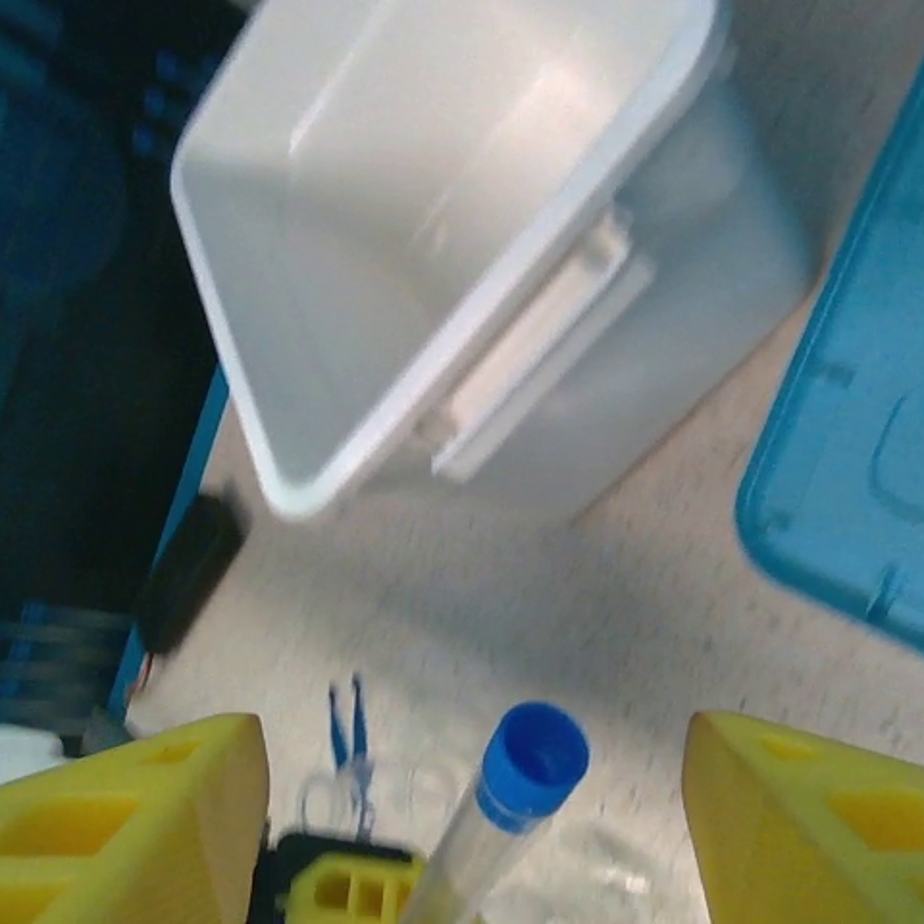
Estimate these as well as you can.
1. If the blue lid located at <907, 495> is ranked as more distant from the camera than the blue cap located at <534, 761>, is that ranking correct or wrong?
correct
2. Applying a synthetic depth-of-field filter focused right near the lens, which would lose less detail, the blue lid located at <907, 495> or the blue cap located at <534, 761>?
the blue cap
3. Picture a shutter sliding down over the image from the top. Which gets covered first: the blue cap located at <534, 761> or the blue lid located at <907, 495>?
the blue lid
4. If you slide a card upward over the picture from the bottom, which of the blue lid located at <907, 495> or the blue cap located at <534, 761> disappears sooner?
the blue cap
